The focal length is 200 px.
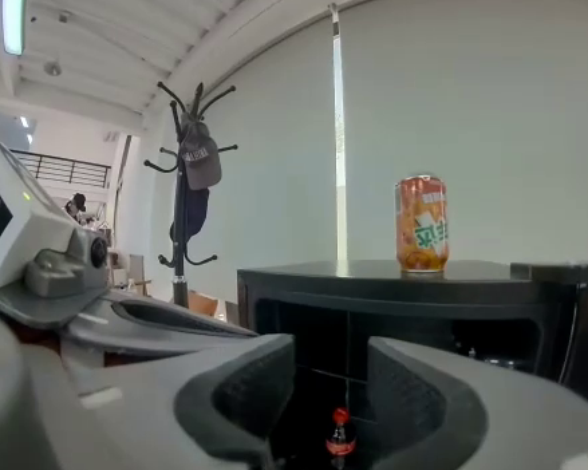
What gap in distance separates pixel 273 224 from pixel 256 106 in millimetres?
798

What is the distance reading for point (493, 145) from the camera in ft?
1.47

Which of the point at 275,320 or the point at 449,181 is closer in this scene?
the point at 275,320

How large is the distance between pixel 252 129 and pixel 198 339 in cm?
131.2

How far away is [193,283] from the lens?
1.53m

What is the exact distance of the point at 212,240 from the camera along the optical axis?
1.37m

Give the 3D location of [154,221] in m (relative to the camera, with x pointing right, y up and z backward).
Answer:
(-1.411, 0.134, -1.908)

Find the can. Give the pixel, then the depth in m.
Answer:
(419, 222), 0.190 m

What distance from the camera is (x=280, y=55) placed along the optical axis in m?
1.11

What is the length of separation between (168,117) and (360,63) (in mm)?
2169

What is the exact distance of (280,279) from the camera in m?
0.24

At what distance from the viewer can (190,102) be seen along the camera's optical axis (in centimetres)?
183.9

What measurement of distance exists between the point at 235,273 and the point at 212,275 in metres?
0.26

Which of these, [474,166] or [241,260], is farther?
[241,260]

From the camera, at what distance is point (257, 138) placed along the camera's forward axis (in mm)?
1143

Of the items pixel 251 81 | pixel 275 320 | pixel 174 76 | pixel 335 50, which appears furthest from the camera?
pixel 174 76

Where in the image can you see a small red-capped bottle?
(339, 435)

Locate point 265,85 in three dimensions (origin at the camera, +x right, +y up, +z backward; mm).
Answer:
(-213, 965, -1155)

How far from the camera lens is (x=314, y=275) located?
0.709 feet
